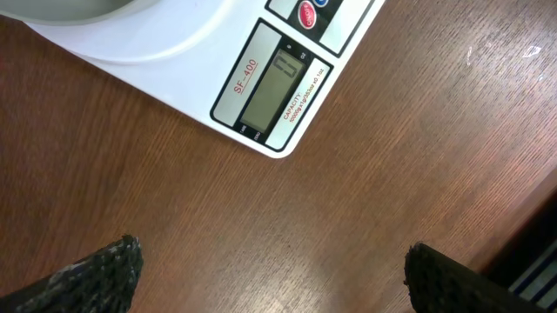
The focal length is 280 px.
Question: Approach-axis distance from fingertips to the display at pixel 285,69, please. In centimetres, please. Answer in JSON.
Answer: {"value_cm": 11.4}

